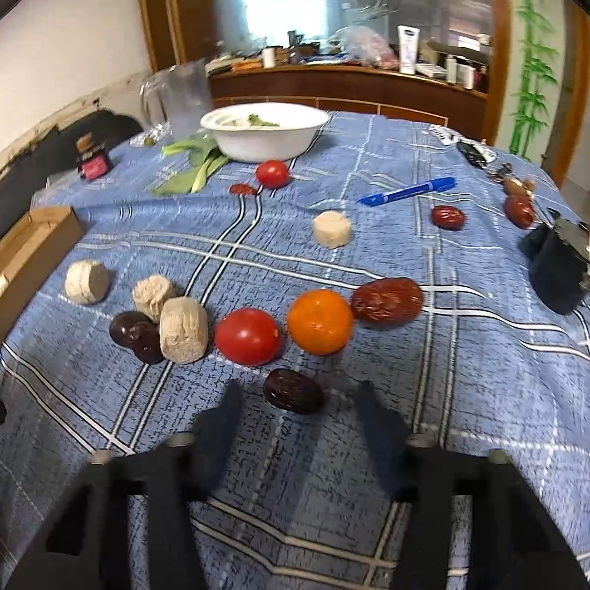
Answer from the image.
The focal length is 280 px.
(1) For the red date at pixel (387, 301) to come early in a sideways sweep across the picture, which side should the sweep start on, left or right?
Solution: right
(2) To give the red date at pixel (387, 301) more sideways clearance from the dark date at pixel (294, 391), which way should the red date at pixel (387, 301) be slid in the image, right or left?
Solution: right
